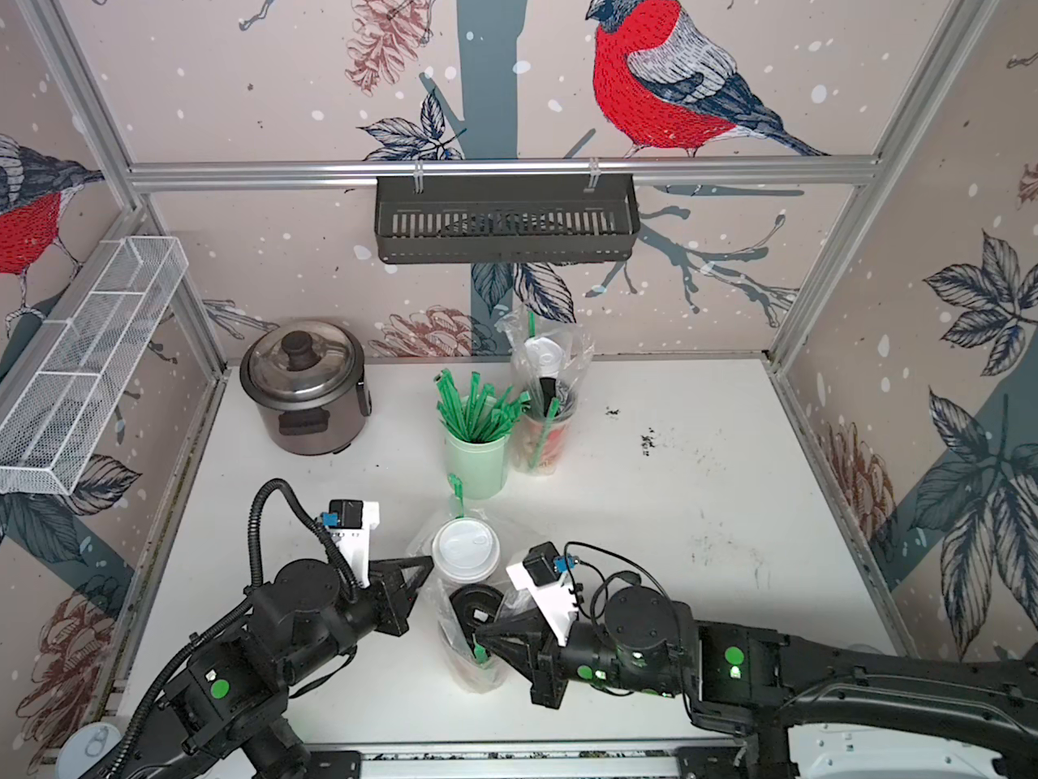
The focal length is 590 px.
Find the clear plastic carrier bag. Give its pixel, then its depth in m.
(550, 356), 0.992 m
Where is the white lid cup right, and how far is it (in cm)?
(547, 353), 99.6 cm
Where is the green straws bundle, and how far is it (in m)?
(480, 415), 0.980 m
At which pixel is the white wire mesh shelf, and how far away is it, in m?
(132, 276), 0.931 m
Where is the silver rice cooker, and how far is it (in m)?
(309, 388), 0.939 m
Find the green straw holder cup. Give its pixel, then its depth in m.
(484, 463), 0.964 m
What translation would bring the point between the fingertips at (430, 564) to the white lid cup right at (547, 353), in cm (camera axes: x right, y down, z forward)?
17.9, -27.9, 29.0
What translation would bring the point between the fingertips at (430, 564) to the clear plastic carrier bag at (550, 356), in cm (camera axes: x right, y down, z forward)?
18.4, -27.5, 28.6
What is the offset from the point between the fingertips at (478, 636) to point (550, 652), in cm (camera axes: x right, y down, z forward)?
6.6, -2.0, -9.1
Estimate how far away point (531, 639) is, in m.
0.586
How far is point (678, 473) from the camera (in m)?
1.063
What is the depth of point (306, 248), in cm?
108.7
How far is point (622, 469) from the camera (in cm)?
106.8
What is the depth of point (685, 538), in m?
0.967
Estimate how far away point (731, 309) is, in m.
1.197
